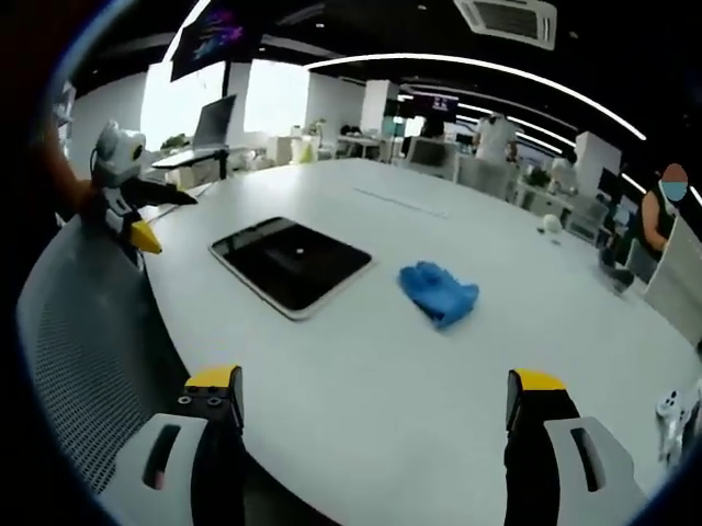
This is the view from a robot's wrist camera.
For the spot at pixel column 352, row 320 versus the spot at pixel column 519, row 214, the deeper object is the spot at pixel column 519, row 214.
For the spot at pixel column 520, row 137 versus the cloth located at column 439, row 290, closer to the camera is the cloth located at column 439, row 290.
The camera's distance to the spot at pixel column 347, row 295 comes out to 27 centimetres.
